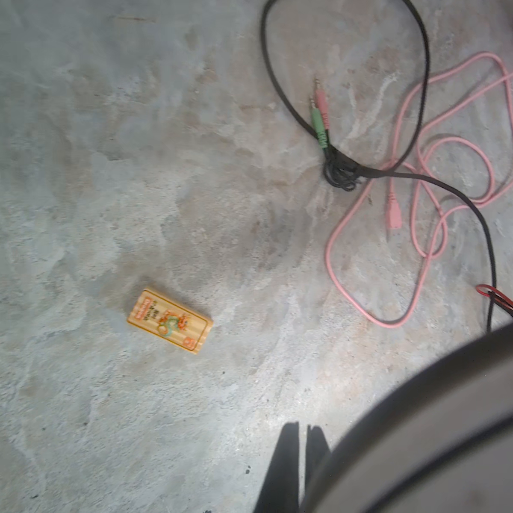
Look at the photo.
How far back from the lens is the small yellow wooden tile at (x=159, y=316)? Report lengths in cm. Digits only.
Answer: 22.9
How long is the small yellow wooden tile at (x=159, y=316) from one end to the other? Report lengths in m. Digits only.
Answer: 0.059
